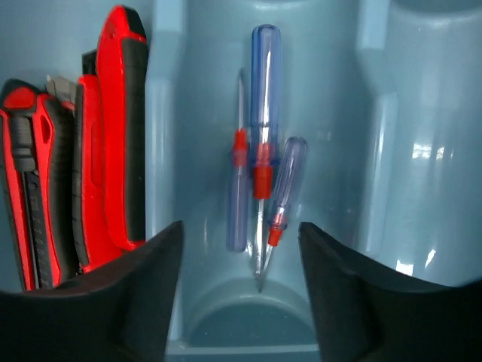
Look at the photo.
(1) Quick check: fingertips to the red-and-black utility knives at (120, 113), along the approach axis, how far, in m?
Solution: 0.059 meters or so.
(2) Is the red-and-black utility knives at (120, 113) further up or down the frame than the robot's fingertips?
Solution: In the frame, the red-and-black utility knives at (120, 113) appears further up.
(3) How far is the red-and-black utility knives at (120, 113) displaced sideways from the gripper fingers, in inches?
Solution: 2.7 inches left, approximately.
